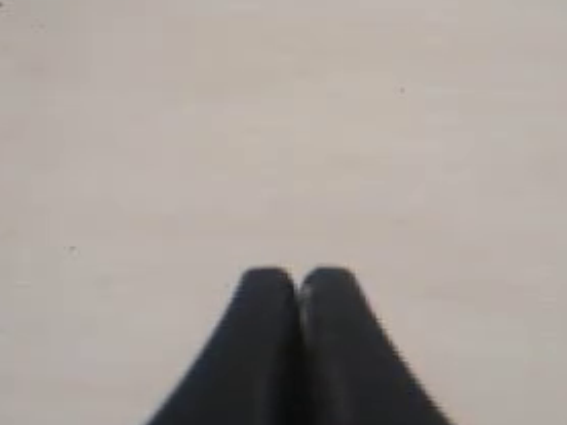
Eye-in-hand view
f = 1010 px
(1) Nearer to camera: point (434, 253), or point (85, 50)?
Solution: point (434, 253)
(2) how far is it point (512, 130) to point (72, 76)
In inches, please. Just the number.
Solution: 8.2
(3) Given point (512, 130) and point (132, 325), return the one farther from the camera.
Solution: point (512, 130)
